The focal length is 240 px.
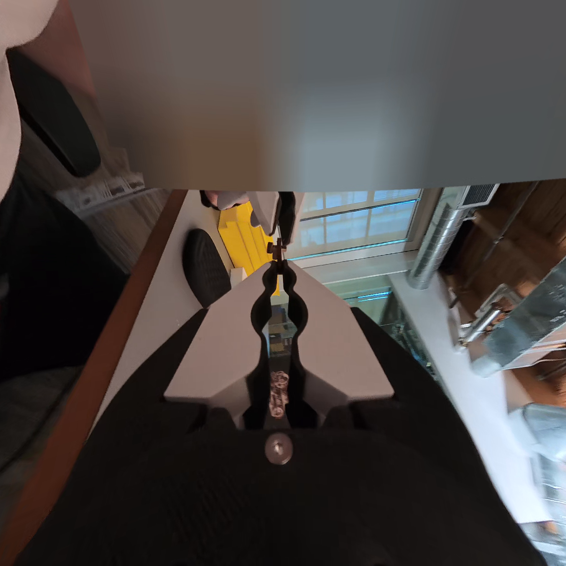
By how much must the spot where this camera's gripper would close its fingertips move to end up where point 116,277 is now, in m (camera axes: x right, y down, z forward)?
(-0.262, 0.004, 0.224)

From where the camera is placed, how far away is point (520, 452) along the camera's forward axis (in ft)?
7.519

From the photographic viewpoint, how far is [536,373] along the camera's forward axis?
2.748 metres

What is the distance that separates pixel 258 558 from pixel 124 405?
0.046 meters

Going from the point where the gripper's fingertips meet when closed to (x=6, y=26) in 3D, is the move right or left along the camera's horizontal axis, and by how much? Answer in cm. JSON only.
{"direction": "left", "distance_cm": 15.3}

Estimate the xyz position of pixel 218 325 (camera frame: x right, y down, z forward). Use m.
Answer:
(-0.024, 0.016, 0.088)

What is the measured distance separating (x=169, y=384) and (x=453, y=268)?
185.67 inches

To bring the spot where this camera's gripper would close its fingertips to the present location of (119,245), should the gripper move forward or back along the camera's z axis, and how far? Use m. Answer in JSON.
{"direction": "forward", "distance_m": 1.075}

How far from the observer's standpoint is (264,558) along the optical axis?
0.123 feet

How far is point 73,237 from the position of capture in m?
0.318

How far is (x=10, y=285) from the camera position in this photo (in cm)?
24.2

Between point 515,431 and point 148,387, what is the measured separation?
11.840ft

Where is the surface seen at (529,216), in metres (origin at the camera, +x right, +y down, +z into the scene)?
(2.630, -0.711, 2.530)

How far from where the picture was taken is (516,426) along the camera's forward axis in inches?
93.02

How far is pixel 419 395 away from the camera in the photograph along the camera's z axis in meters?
0.064

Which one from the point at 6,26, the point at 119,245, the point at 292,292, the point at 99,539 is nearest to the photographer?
the point at 99,539

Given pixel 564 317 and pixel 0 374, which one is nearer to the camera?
pixel 0 374

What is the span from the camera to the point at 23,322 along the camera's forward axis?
25.5cm

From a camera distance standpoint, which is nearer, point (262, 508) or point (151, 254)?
point (262, 508)

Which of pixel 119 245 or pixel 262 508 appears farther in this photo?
pixel 119 245

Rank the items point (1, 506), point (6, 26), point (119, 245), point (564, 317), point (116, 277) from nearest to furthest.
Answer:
point (6, 26) < point (116, 277) < point (1, 506) < point (119, 245) < point (564, 317)

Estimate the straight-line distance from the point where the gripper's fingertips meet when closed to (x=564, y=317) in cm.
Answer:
260.3

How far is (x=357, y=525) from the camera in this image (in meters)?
0.040

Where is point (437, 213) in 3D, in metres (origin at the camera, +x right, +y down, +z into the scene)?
(1.854, -0.834, 2.852)

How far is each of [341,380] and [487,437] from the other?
3.468 metres

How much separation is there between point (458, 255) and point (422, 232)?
63.3 cm

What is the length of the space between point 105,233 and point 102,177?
0.283 m
